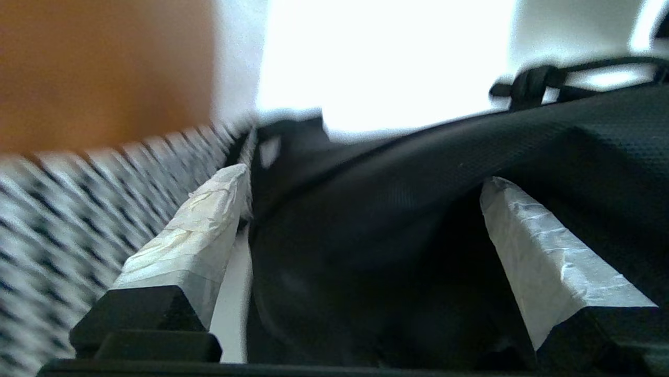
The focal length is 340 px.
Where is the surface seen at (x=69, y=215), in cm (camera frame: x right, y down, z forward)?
(-16.1, 1.3, 20.2)

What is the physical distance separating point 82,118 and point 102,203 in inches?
2.10

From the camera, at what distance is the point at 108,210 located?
22.0 centimetres

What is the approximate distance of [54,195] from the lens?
7.63 inches

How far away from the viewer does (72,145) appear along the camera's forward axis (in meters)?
0.196

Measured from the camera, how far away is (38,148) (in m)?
0.183

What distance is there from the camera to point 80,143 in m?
0.199

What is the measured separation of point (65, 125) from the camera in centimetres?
19.1

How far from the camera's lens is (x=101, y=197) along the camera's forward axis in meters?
0.214

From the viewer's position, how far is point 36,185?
18.6cm

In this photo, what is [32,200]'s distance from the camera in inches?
7.29

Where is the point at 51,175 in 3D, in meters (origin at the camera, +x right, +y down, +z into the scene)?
(-0.162, -0.011, 0.190)

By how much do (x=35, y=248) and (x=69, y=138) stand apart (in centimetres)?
6.5

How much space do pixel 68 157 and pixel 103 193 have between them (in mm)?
29

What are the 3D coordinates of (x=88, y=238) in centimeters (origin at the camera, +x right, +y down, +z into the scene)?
(-15.7, 2.8, 21.3)
